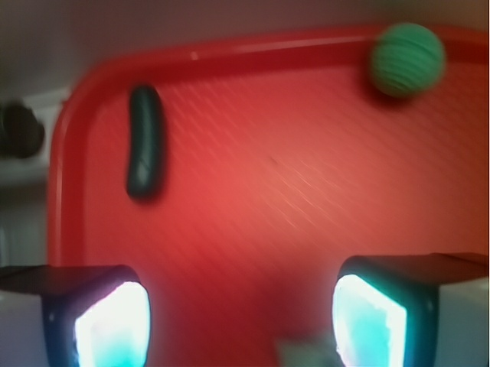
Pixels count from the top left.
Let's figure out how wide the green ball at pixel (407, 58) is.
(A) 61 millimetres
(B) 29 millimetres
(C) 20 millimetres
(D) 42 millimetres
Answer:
(D)
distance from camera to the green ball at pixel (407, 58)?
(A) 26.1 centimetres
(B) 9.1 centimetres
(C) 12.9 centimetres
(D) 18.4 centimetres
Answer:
(C)
